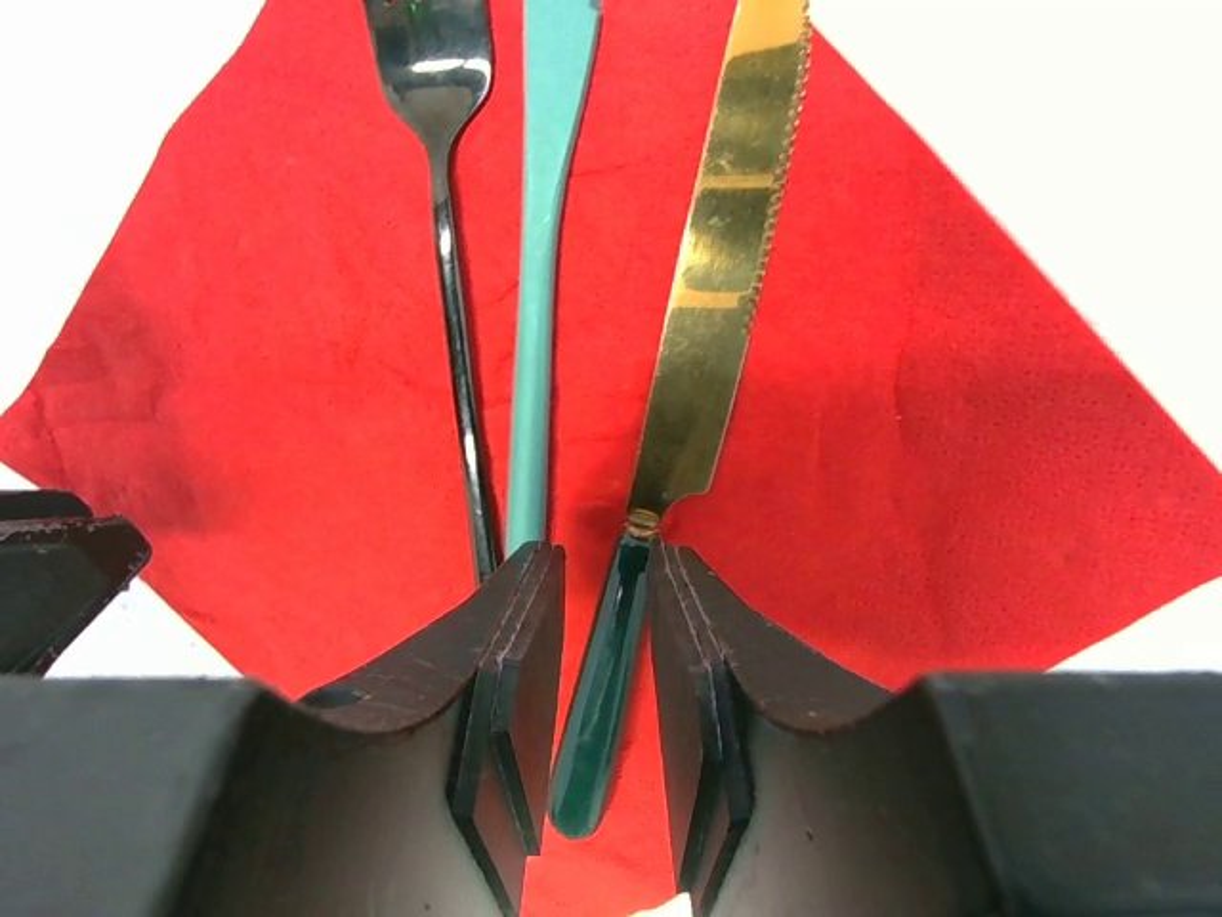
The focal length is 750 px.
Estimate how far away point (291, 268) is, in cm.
16.0
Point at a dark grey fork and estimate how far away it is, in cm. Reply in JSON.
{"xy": [455, 325], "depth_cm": 15.4}
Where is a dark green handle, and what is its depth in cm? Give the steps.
Pixel: (602, 690)
Edges: (578, 681), (627, 693)
Apparent span = sqrt((627 - 578)^2 + (693 - 681)^2) = 50 px
Actual span ≈ 1.1 cm
Depth = focal length * actual span / apparent span = 750 * 1.1 / 50 = 16.5 cm
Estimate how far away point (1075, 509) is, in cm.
14.1
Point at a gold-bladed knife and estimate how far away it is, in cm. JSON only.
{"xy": [716, 287], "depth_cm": 14.2}
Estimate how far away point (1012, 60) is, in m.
0.12
